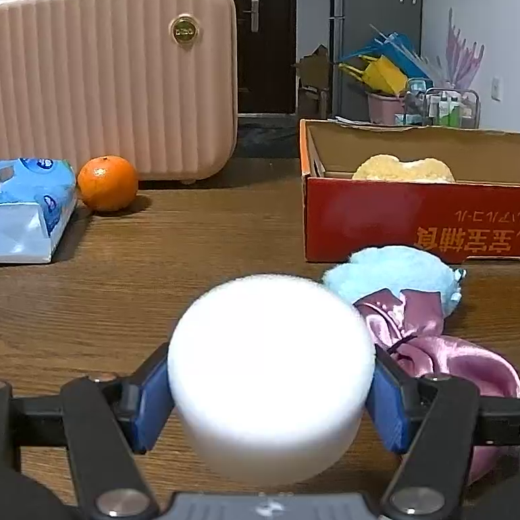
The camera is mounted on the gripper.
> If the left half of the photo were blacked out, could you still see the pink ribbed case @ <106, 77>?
no
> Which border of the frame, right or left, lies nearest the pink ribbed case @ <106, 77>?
left
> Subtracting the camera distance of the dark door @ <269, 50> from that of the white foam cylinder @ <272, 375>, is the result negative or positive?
negative
